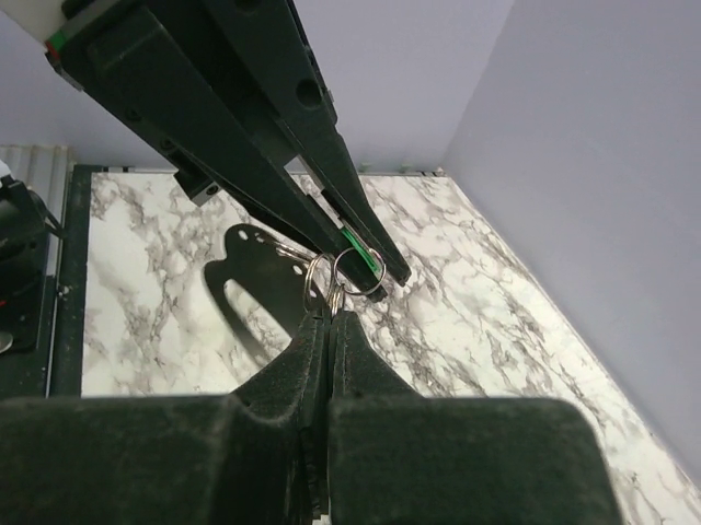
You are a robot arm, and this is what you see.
I want the one farther from the camera, the spot at (259,361) or the spot at (525,20).
the spot at (525,20)

does the spot at (68,311) sit further than 100 centimetres away from the lens
True or false?
false

What's the range from the camera to the spot at (216,95) (cm)?
12.5 centimetres

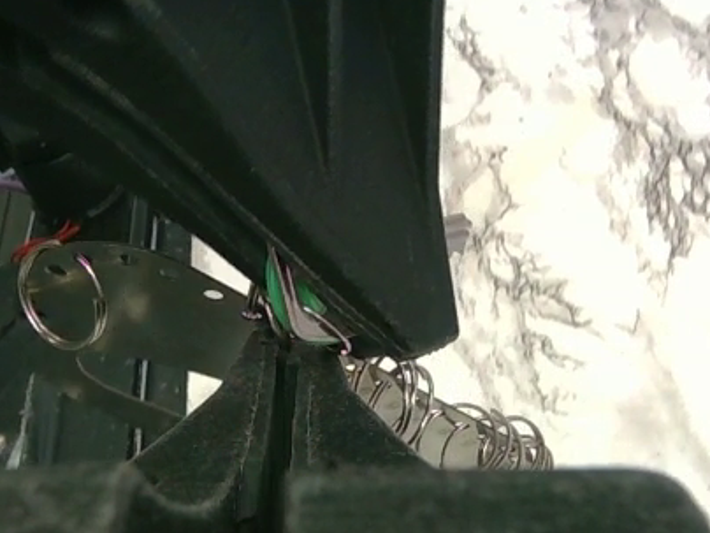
I want the one farther from the camera, the spot at (635,530) or the spot at (143,182).
the spot at (143,182)

does the spot at (391,240) sit further than 30 centimetres away from the lens
True or false?
false

What's the range from the camera to the spot at (387,219) (cm)?
11.6 centimetres

